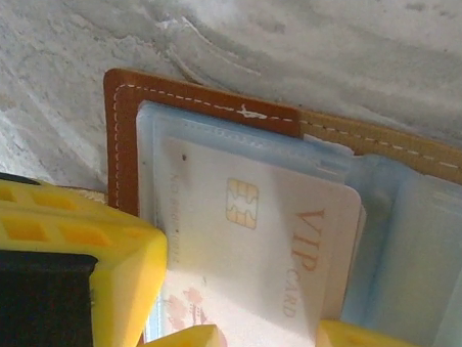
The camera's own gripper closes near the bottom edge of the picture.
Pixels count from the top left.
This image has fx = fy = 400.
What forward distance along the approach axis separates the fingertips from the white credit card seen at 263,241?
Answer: about 0.011 m
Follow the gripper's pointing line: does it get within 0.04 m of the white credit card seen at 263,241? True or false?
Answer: true
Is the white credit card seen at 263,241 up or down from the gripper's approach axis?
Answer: up
